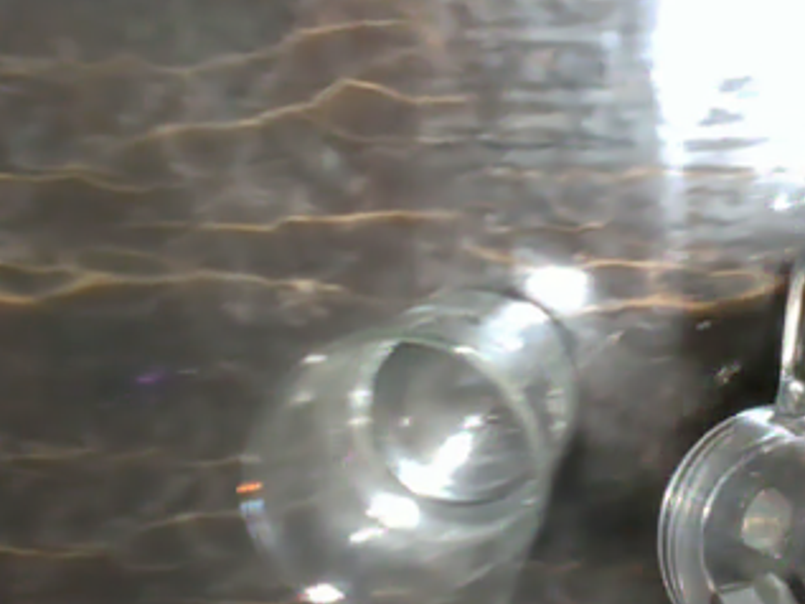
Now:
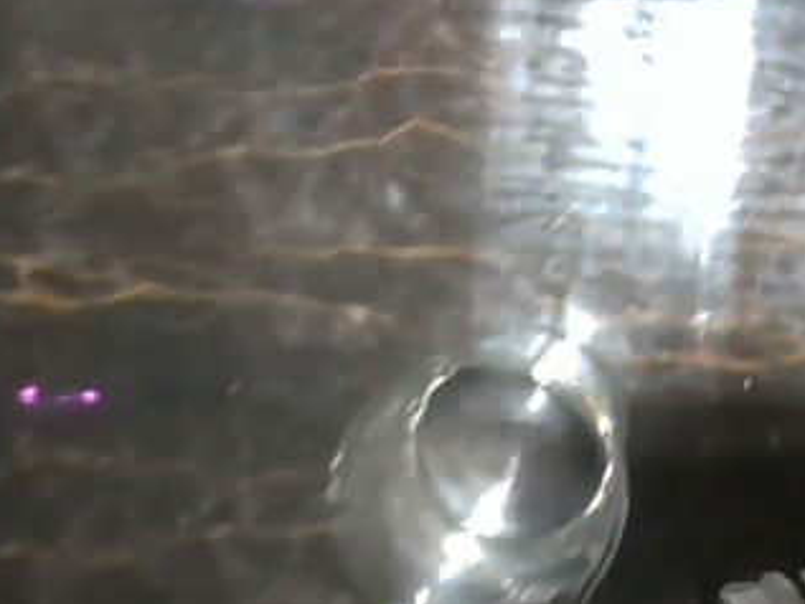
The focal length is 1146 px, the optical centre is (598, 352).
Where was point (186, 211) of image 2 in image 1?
[127, 195]
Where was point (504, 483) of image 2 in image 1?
[458, 448]
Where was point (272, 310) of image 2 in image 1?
[221, 289]
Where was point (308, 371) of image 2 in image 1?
[262, 347]
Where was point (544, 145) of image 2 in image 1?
[477, 93]
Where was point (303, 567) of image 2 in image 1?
hidden
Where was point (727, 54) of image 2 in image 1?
out of view
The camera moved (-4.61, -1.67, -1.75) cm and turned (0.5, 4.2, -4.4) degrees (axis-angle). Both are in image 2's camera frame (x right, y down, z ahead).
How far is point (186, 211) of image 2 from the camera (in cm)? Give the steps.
Same point in image 1: (127, 195)
Lens distortion: small
With the camera's turn undone = (127, 195) rotated by (-0.5, -4.2, 4.4) degrees = (40, 160)
Shift in x = 40 - 186 = -146 px
Pixels from centre = 40 - 598 = -558 px
Depth = (focal length · move right - pixels from centre · move ahead) / shift = (1146 · (-4.61) - (-558) · (-1.75)) / (-146) = (-5283.06 - 976.5) / (-146) = -6259.56 / (-146) = 42.9 cm
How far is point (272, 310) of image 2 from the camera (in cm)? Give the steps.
Same point in image 1: (221, 289)
Lens distortion: small
With the camera's turn undone = (221, 289) rotated by (-0.5, -4.2, 4.4) degrees = (132, 265)
Shift in x = 132 - 272 = -140 px
Pixels from centre = 132 - 598 = -466 px
Depth = (focal length · move right - pixels from centre · move ahead) / shift = (1146 · (-4.61) - (-466) · (-1.75)) / (-140) = (-5283.06 - 815.5) / (-140) = -6098.56 / (-140) = 43.6 cm
